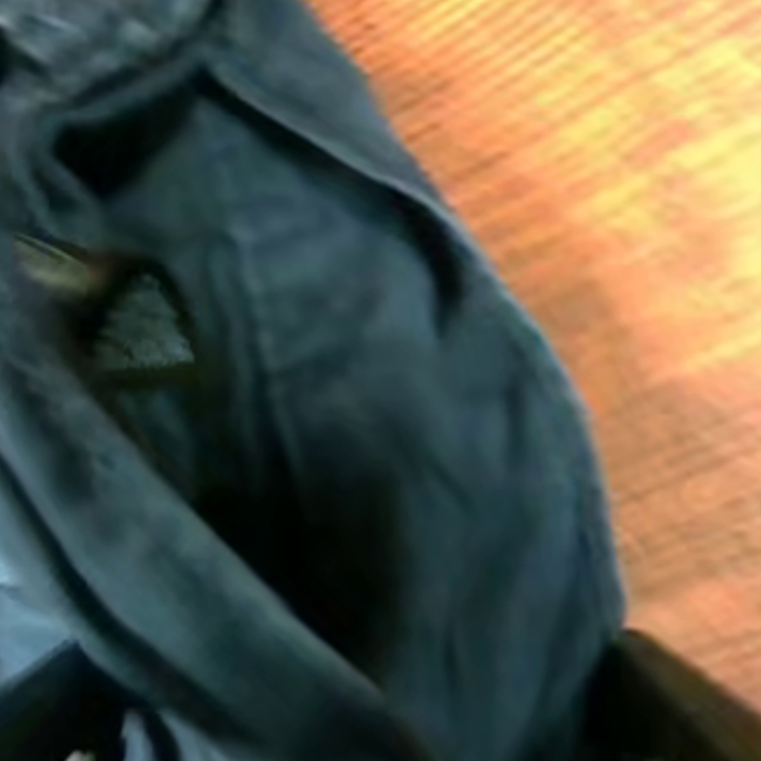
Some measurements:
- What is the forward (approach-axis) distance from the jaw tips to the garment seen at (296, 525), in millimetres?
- 6 millimetres.
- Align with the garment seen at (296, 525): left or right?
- Left.
